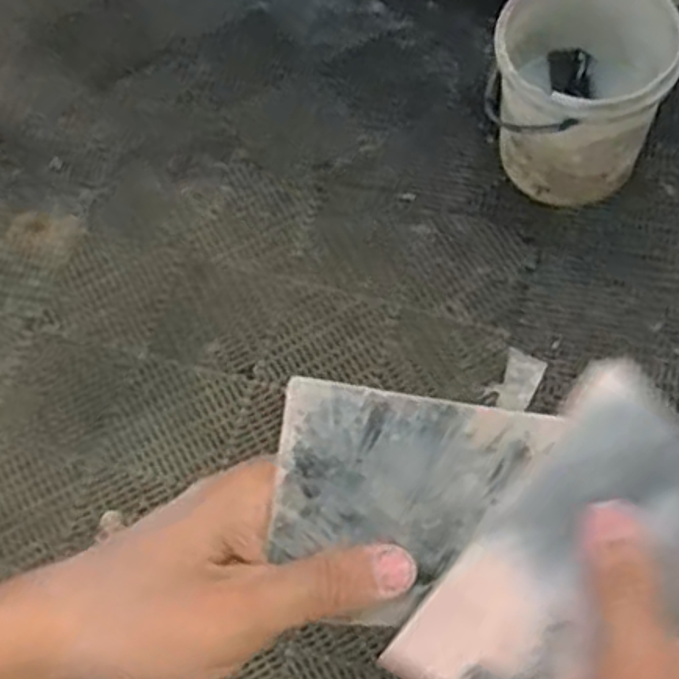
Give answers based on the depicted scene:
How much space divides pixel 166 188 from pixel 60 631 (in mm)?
1520

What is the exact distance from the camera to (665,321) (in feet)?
5.396

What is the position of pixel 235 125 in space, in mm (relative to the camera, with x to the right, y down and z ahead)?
(-202, -420, 1916)

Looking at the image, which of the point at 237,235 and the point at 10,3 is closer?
the point at 237,235

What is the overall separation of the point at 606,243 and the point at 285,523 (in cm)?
150.2

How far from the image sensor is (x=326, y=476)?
334 millimetres

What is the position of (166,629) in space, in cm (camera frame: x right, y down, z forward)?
(-5.8, 9.7, 31.8)

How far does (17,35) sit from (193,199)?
0.603m

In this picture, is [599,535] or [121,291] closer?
[599,535]

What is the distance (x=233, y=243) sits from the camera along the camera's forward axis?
1741 millimetres

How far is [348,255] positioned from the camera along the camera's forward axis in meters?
1.711

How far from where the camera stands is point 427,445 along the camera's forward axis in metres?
0.343

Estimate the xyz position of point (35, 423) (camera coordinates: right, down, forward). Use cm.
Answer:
(-52.9, 14.8, 170.0)

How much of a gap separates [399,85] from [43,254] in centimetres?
74.3

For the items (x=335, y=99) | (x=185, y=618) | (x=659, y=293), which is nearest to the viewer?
(x=185, y=618)

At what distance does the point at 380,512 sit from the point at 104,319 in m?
1.443

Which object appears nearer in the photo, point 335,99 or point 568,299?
point 568,299

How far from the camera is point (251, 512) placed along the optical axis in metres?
0.331

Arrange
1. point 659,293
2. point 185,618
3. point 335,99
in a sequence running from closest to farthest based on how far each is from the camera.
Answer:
point 185,618, point 659,293, point 335,99

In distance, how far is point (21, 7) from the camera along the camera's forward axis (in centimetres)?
206.3

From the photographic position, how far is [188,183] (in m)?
1.782

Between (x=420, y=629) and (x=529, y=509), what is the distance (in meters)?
0.065

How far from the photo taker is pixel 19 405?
5.565ft
